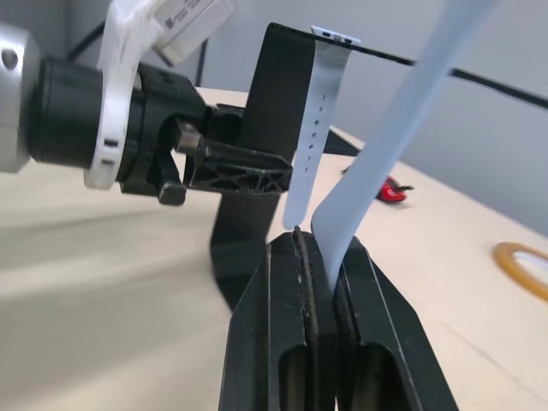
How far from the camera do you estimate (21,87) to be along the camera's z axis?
0.128m

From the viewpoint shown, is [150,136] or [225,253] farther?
[225,253]

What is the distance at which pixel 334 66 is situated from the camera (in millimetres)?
168

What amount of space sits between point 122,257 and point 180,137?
0.400 ft

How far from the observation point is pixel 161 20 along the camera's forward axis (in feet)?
0.480

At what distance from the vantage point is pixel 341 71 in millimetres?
171

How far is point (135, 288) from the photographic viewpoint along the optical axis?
215 millimetres

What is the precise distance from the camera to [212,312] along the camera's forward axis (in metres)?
0.216

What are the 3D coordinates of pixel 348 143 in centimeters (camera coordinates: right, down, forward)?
(15.2, -12.7, 67.8)

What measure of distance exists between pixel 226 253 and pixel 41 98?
157 mm

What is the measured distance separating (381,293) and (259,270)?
0.081 ft

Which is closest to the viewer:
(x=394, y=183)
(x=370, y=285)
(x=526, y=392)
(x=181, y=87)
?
(x=370, y=285)

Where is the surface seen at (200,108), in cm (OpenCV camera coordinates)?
(-3.9, -5.2, 17.9)

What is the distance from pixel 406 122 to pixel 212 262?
0.678 feet

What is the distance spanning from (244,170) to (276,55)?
6.6 centimetres

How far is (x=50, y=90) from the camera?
0.454 ft

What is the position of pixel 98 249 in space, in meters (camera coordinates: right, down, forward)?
(-0.124, 0.031, 0.235)

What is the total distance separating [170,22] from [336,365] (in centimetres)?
15.6

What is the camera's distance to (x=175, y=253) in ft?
0.838

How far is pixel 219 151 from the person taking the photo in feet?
0.527

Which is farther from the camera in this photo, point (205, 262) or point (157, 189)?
point (205, 262)

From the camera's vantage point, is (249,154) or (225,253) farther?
(225,253)

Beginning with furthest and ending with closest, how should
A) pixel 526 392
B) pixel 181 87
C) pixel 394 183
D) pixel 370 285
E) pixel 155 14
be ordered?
pixel 394 183
pixel 526 392
pixel 181 87
pixel 155 14
pixel 370 285
